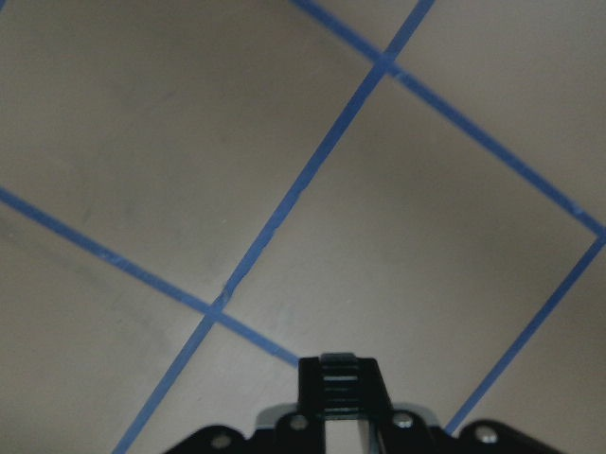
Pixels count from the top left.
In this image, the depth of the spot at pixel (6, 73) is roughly 302 millimetres.
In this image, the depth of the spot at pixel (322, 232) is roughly 349 millimetres.
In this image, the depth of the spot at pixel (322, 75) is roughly 322 millimetres.
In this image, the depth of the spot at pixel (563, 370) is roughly 399 millimetres.
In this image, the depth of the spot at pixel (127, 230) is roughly 334 millimetres.
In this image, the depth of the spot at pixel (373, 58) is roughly 322 millimetres.
